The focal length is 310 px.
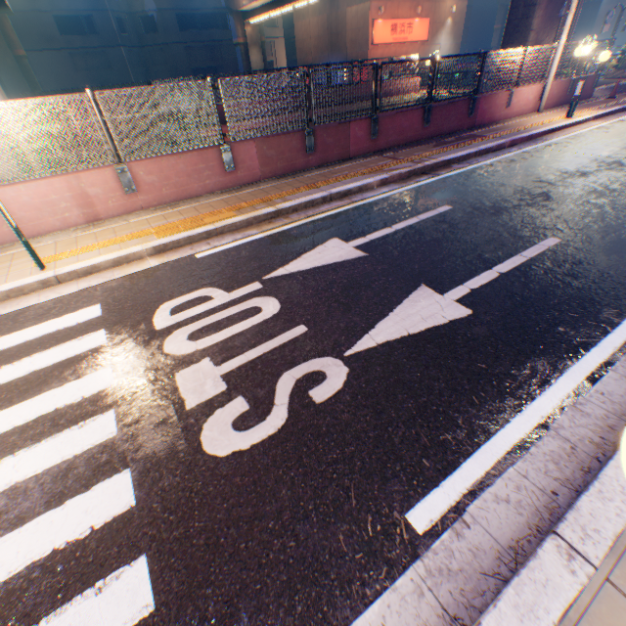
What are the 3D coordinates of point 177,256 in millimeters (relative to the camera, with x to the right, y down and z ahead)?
(-2482, -1030, 5734)

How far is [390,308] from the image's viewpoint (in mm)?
4090

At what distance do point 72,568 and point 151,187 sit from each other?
7.02 m

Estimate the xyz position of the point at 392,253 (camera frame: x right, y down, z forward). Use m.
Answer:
(1.33, -0.99, 5.23)

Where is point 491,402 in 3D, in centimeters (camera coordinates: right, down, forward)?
(165, 83, 289)

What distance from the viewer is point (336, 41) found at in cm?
2955

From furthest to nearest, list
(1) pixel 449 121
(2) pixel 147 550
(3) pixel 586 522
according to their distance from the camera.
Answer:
(1) pixel 449 121 > (2) pixel 147 550 > (3) pixel 586 522

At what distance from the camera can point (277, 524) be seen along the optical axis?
2246 millimetres

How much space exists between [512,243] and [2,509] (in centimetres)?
694

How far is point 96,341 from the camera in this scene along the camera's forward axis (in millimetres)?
4016

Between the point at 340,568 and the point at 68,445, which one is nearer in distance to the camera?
the point at 340,568

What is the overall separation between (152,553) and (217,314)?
268cm

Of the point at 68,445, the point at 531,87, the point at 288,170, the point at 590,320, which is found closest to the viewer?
the point at 68,445

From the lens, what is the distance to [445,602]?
72.9 inches

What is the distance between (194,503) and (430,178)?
342 inches

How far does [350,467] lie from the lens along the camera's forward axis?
253cm

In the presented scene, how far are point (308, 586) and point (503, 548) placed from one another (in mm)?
1276

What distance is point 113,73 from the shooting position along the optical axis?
36.8 meters

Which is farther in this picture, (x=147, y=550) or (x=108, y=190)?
(x=108, y=190)

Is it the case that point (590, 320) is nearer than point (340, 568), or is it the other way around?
point (340, 568)

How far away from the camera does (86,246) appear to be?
5.90 meters

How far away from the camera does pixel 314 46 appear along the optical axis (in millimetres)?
32250

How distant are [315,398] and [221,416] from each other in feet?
3.00
